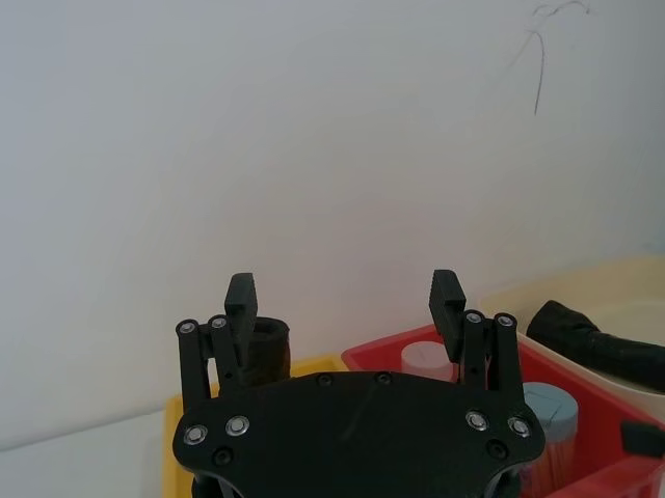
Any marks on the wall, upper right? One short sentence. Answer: There are thin, dark, curved scribble-like lines on it.
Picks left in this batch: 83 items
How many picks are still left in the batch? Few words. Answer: 83 items left
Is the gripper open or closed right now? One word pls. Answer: Open
Is it more than 100 millimetres from the camera to the spot at x=268, y=349? Write 1 for yes and 0 for no. Answer: 1
Between the point at x=493, y=143 and the point at x=204, y=21, what's closest to the camera? Answer: The point at x=204, y=21.
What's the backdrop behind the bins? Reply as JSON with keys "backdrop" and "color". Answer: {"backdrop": "plain wall", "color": "white"}
From where the camera stands, is the point at x=191, y=362 or the point at x=580, y=79 closer? Answer: The point at x=191, y=362.
